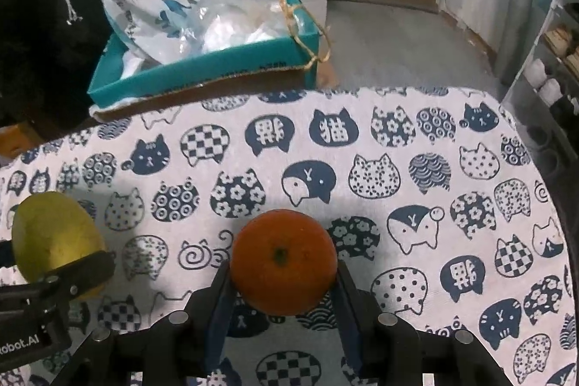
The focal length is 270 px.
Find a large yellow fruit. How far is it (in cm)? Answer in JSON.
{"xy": [55, 233], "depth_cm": 11.3}
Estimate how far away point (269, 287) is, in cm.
9.1
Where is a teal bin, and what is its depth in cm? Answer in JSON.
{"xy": [263, 55], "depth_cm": 32.1}
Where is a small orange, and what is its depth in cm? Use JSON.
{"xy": [283, 268], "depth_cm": 9.1}
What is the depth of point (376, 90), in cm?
21.0
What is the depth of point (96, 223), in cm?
19.2
